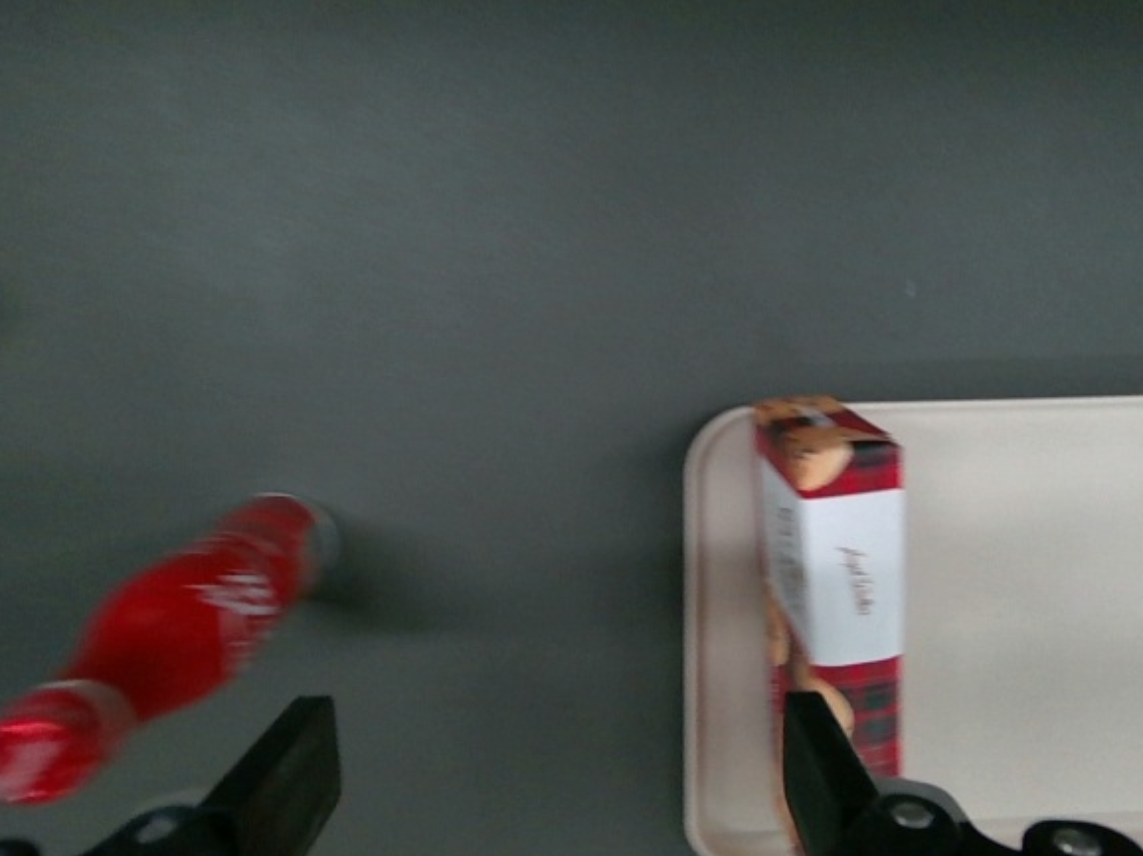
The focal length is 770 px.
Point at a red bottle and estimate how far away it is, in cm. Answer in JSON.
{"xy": [173, 639], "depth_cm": 26.3}
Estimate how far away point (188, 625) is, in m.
0.270
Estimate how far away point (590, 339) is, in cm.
38.5
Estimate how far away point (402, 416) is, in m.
0.387
